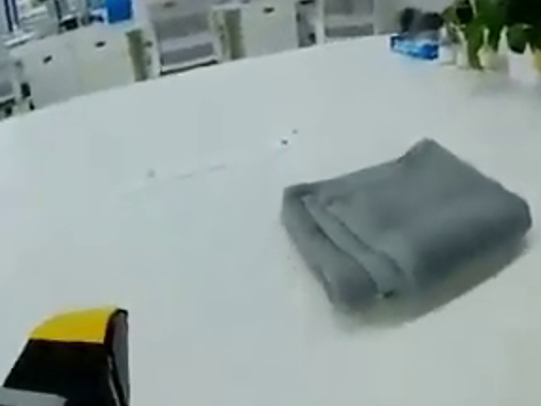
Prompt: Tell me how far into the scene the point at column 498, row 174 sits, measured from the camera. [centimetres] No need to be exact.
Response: 43

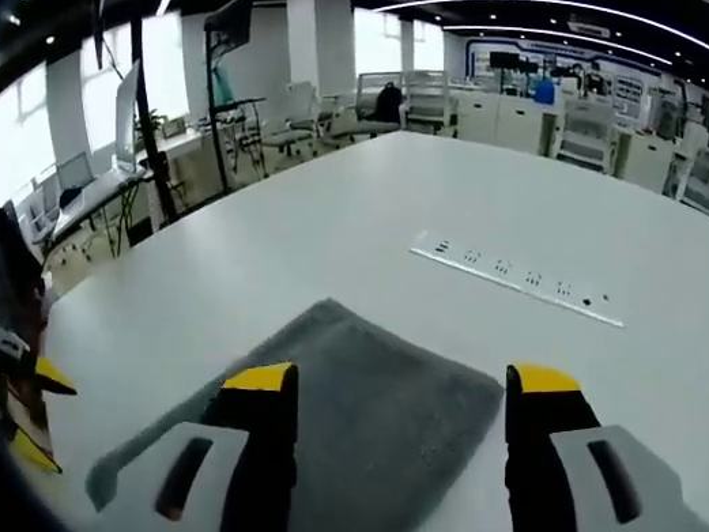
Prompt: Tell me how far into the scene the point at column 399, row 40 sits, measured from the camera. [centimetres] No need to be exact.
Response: 470

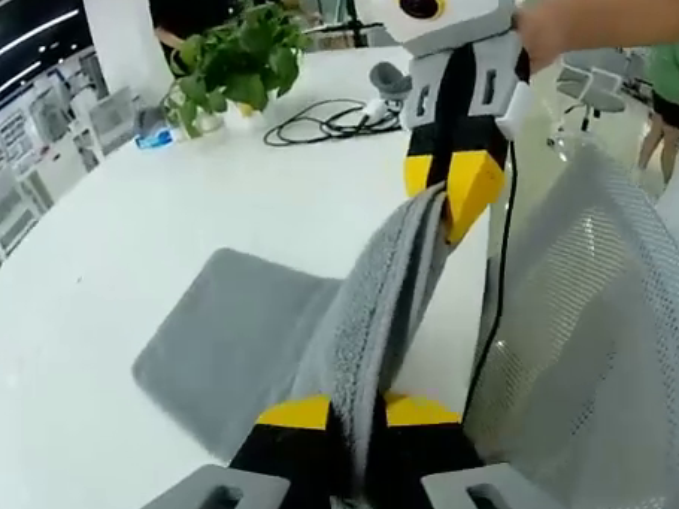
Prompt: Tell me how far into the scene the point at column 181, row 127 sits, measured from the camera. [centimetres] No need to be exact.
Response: 75

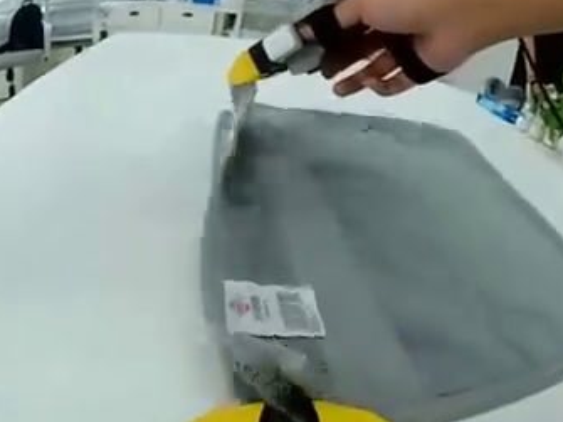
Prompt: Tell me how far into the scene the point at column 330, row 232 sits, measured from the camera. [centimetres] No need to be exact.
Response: 24

